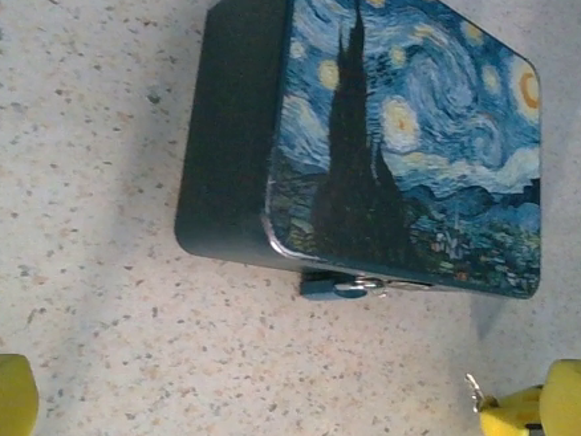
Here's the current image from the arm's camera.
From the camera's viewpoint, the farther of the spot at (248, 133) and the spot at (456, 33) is the spot at (456, 33).
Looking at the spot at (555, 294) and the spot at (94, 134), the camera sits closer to the spot at (94, 134).
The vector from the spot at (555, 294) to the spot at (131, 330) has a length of 353 mm.
